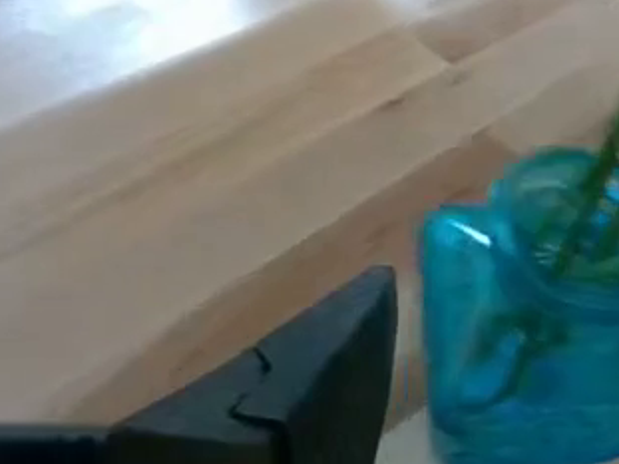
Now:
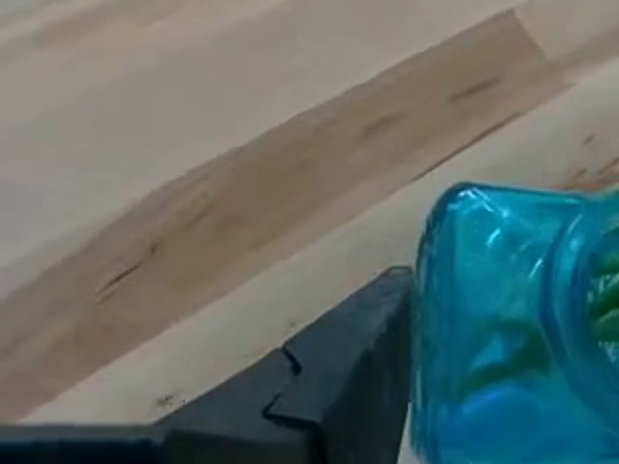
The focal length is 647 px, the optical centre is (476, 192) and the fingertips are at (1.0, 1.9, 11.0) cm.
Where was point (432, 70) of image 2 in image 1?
[421, 183]
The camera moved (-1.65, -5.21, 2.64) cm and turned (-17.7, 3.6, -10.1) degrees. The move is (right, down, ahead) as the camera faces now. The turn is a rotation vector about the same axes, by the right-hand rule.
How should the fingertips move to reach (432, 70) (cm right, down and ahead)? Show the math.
In image 1: (421, 183)
Lens distortion: small
Corrected for the turn = (421, 183) rotated by (17.7, -3.6, 10.1) degrees = (396, -39)
Shift in y = -39 - 70 = -109 px
Pixels from centre = -39 - 192 = -231 px
Depth = (focal length · move down - pixels from centre · move ahead) / shift = (647 · (-5.21) - (-231) · 2.64) / (-109) = (-3370.87 - (-609.84)) / (-109) = -2761.03 / (-109) = 25.3 cm
Right of the camera = (x - centre x) · depth / focal length = (432 - 476) · 25.3 / 647 = -1.7 cm
Down from the camera = (y - centre y) · depth / focal length = (70 - 192) · 25.3 / 647 = -4.8 cm
Offset = (right, down, depth) - fingertips = (-1.7, -4.8, 25.3) - (1.0, 1.9, 11.0) = (-2.7, -6.7, 14.3) cm
Between the fingers? no
